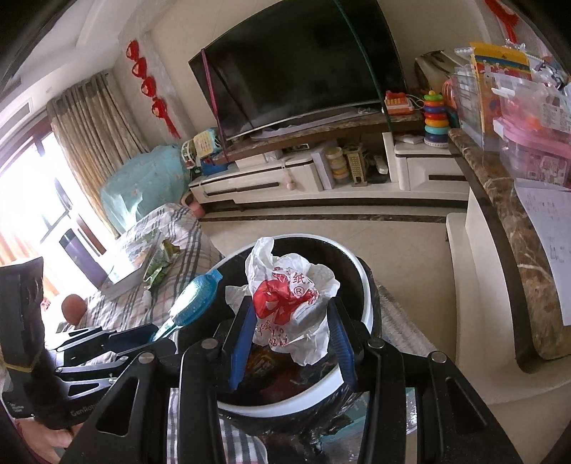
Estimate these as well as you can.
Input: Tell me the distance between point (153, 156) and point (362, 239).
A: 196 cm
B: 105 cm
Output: A
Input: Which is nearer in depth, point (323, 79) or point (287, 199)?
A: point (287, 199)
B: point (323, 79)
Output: B
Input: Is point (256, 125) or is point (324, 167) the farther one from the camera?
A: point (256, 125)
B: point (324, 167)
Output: A
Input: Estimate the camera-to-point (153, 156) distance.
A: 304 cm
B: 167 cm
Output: B
